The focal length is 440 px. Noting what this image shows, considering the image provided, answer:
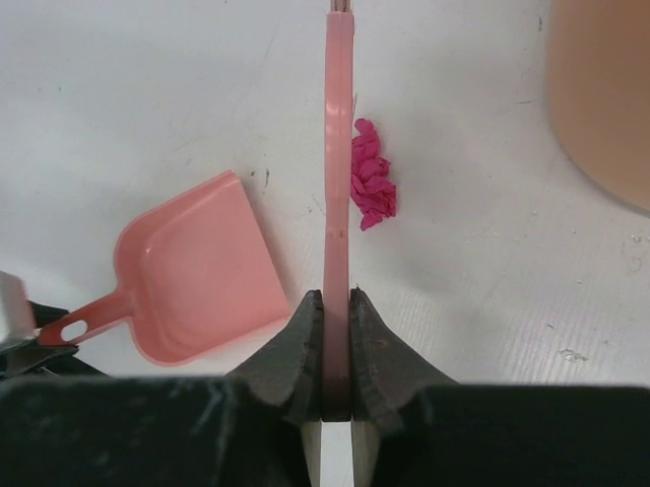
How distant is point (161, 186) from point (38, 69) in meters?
0.276

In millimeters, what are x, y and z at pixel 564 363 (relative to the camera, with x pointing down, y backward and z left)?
(85, -300, -169)

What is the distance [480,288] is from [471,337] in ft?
0.123

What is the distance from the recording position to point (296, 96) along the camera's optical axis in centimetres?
42.0

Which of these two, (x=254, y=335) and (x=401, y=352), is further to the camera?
(x=254, y=335)

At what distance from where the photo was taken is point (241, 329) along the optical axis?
394 mm

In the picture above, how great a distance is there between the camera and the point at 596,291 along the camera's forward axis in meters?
0.301

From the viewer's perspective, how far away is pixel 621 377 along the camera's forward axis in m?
0.286

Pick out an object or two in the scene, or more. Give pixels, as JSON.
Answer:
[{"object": "pink plastic hand brush", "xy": [336, 152]}]

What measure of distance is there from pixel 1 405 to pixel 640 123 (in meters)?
0.381

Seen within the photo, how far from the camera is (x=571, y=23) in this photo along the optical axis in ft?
1.113

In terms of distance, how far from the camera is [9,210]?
53.6 centimetres

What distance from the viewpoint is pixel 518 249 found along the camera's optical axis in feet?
1.065

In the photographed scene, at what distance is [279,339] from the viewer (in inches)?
3.83

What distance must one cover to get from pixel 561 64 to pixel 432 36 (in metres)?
0.110

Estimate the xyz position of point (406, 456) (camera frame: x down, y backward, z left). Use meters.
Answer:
(0.016, -0.033, -0.006)

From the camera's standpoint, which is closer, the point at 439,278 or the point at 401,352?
the point at 401,352
